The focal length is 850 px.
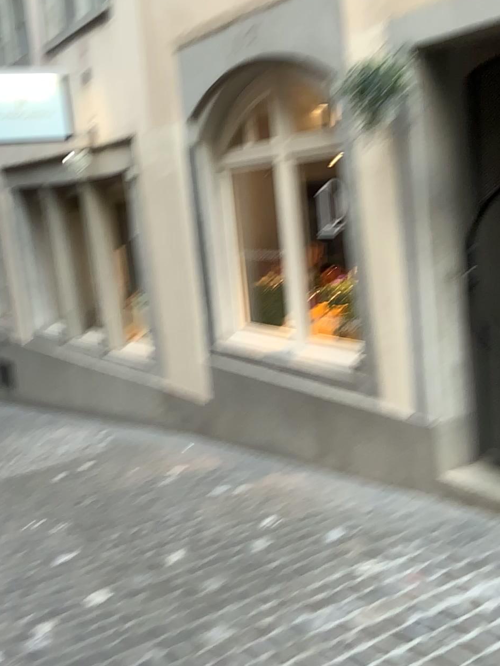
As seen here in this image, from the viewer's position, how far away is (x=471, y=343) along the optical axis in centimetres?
418

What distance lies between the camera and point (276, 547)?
154 inches

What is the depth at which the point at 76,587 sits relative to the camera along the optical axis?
3832 mm

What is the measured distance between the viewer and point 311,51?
4629 millimetres

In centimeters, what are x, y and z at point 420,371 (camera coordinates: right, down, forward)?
(84, 19, 422)

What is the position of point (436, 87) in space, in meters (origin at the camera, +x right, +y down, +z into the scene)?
(0.86, -1.14, 4.00)

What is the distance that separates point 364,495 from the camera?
4.48 meters

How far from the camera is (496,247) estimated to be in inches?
157

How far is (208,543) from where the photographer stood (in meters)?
4.11

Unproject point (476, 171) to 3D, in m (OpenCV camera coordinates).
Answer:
(1.04, -0.74, 3.97)

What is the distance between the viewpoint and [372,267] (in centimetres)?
444

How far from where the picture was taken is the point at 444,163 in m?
4.01
